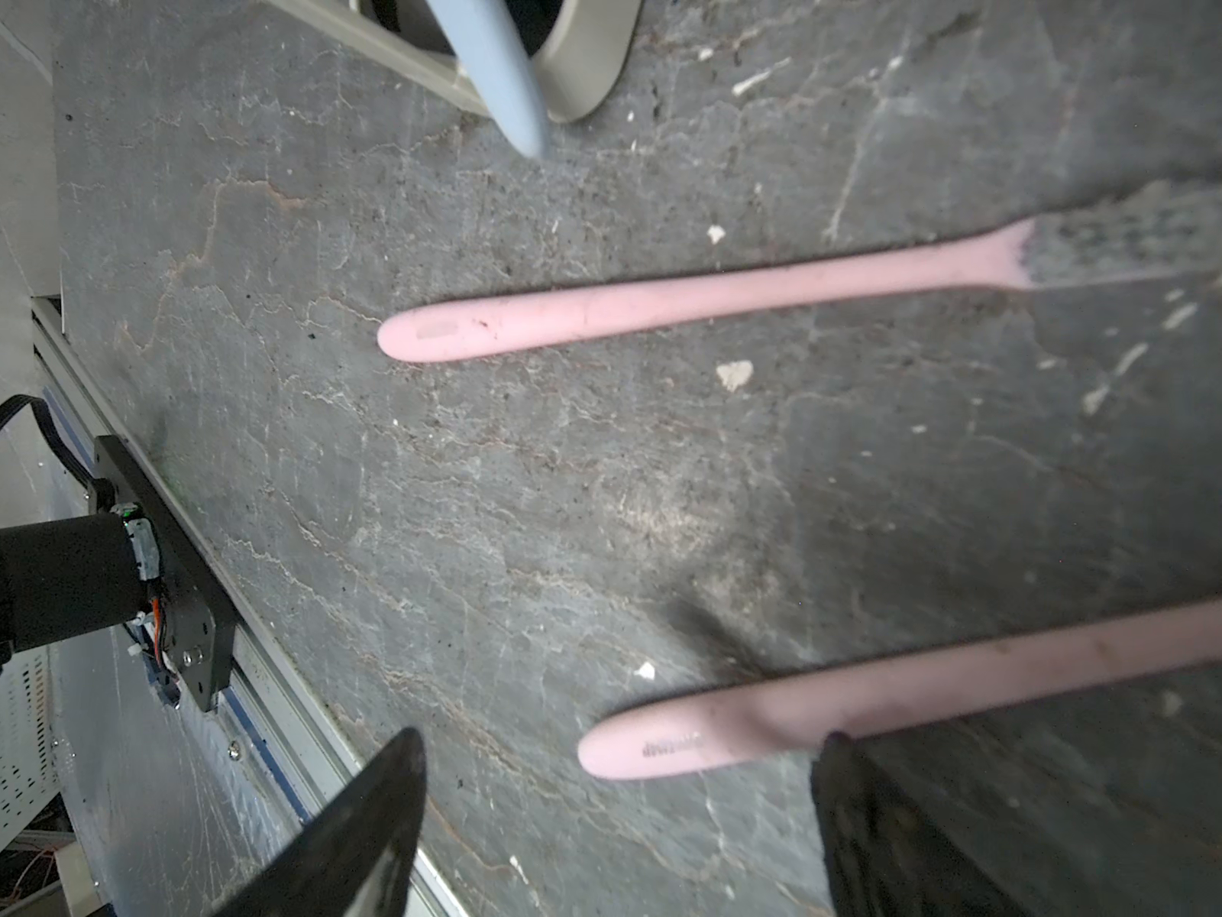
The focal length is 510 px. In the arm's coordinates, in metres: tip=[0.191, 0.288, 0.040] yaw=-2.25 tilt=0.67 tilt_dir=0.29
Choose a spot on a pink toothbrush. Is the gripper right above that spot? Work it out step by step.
Pink toothbrush: at (725, 727)
Going straight down, the gripper lands at: (700, 682)
Error right in the image ≈ 0.007 m
Error up in the image ≈ -0.007 m
Image right, in the arm's axes = (cos(yaw), sin(yaw)) = (cos(-2.25), sin(-2.25)) = (-0.628, -0.778)
Image up, in the arm's axes = (-sin(yaw), cos(yaw)) = (0.778, -0.628)
Move = error right × image right + error up × image up = 0.007 × (-0.628, -0.778) + (-0.007) × (0.778, -0.628) = (-0.010, -0.001) m
Target = tip + move = (0.191, 0.288) + (-0.010, -0.001) = (0.181, 0.287) m
Distance to move = √((-0.010)² + (-0.001)²) = 0.010 m
Lined up (within 0.02 m)? 0.010 < 0.02, so yes
